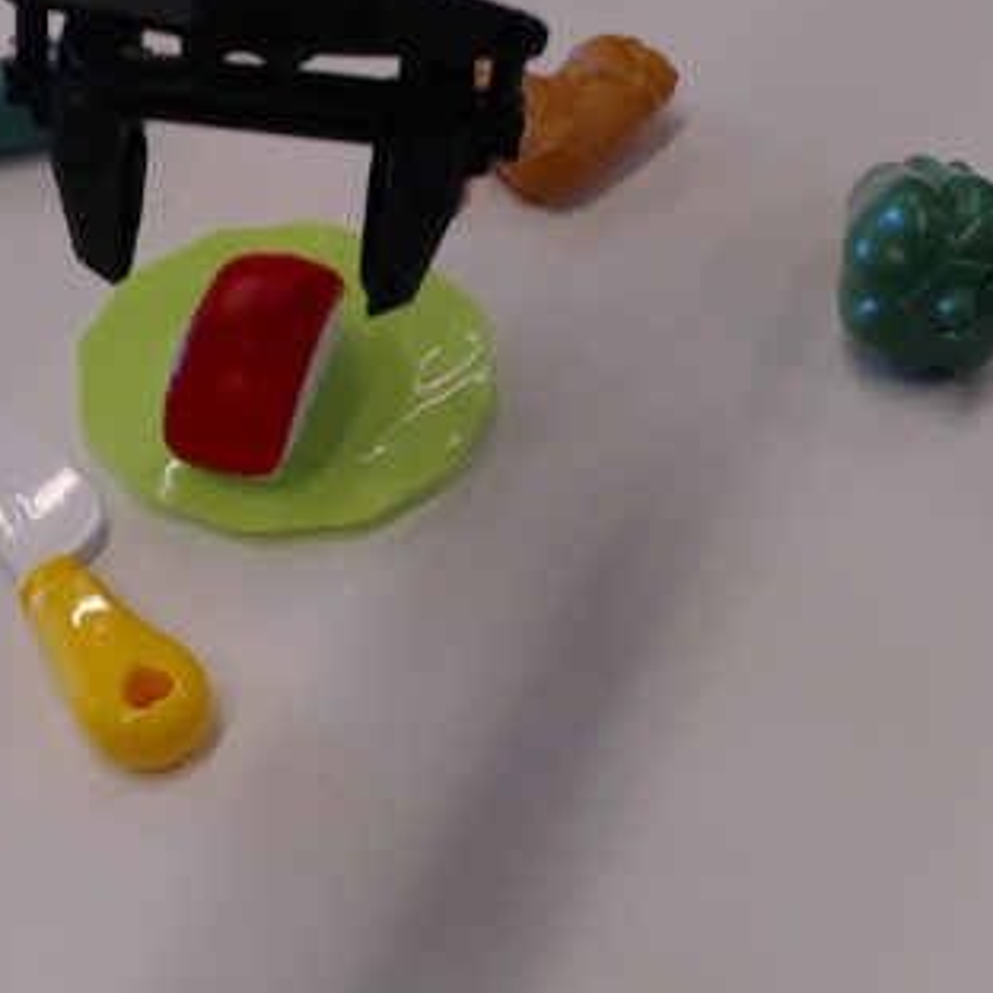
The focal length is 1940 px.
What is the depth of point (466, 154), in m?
0.37
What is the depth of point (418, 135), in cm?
36.7
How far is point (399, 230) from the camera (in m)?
0.38
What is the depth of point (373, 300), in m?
0.40
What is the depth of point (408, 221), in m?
0.38
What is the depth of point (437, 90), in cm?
36.7
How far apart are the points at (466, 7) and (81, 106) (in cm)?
7.5
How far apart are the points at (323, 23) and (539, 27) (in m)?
0.04
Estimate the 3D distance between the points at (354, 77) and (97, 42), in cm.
5.1
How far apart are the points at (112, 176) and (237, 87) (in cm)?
3.0
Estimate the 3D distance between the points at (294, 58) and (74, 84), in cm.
4.2
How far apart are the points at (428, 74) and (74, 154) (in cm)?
7.0
